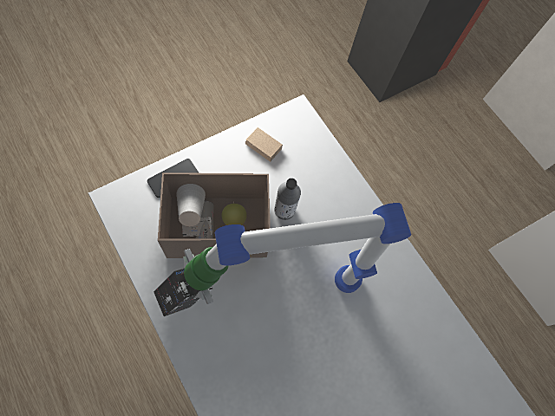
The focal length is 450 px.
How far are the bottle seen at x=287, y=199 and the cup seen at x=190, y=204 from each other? 27 cm.
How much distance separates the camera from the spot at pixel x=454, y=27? 236 cm.
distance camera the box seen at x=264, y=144 150 cm.
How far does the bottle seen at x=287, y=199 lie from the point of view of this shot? 130 cm.
